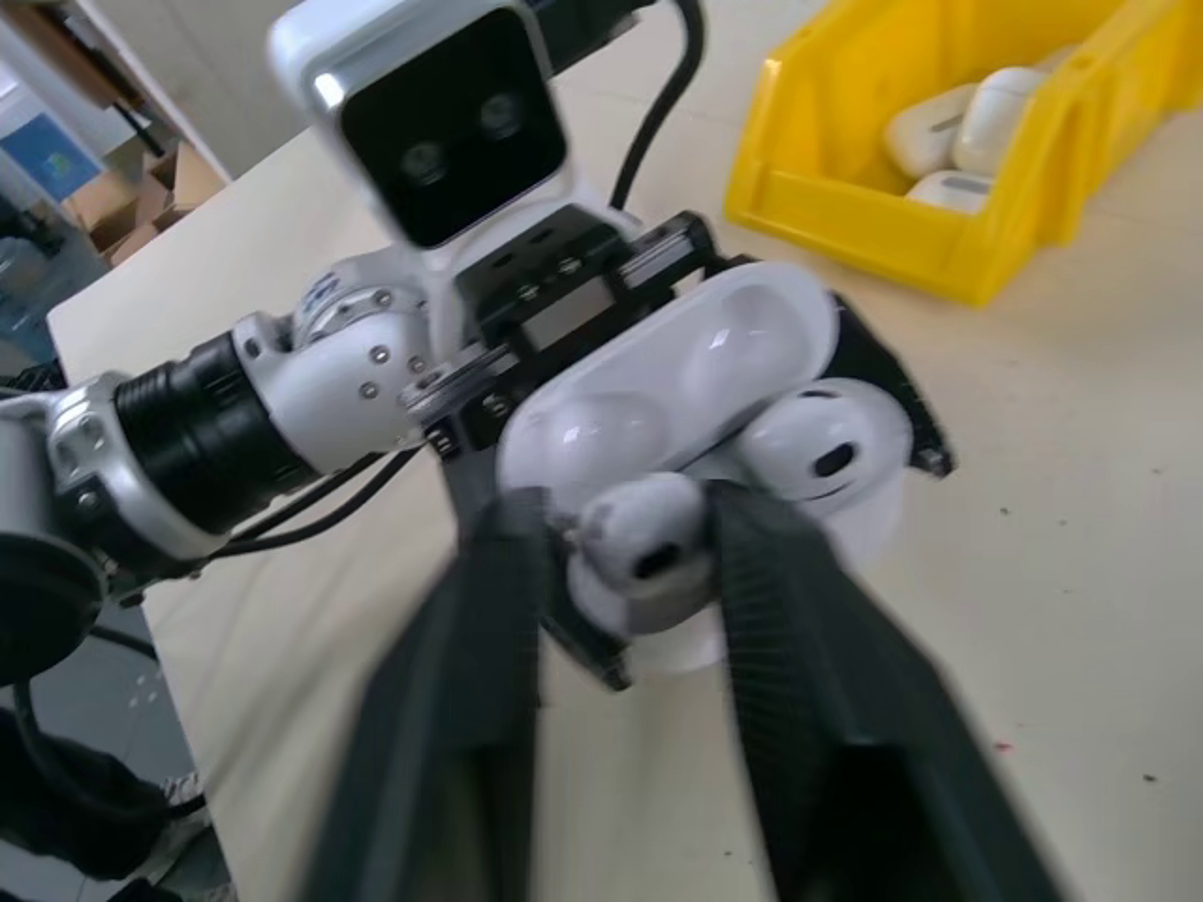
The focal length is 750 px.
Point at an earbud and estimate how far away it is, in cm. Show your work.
Position in the image: (641, 568)
Edges: (630, 482), (646, 633)
Apparent size = √((646 − 630)² + (633 − 482)²) = 152 px
Physical size ≈ 2.2 cm
Distance from the camera = focal length × physical size ÷ apparent size = 750 × 2.2 ÷ 152 = 10.9 cm
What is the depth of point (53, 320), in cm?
71.2
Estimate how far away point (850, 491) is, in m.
0.113
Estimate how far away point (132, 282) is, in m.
0.700
